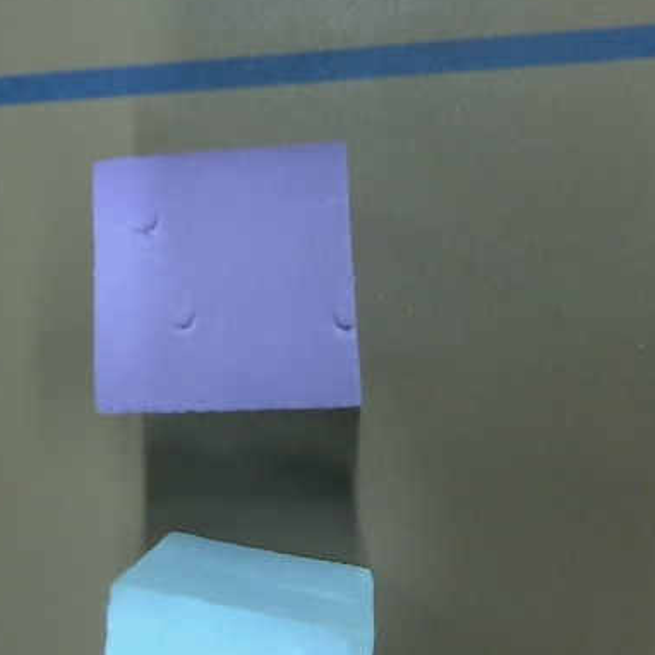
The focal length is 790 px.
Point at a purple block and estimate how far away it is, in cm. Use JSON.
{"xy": [225, 304], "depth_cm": 20.5}
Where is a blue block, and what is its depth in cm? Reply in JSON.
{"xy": [206, 606], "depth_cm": 19.5}
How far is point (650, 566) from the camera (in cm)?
23.9
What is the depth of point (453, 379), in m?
0.258
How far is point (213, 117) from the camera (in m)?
0.287
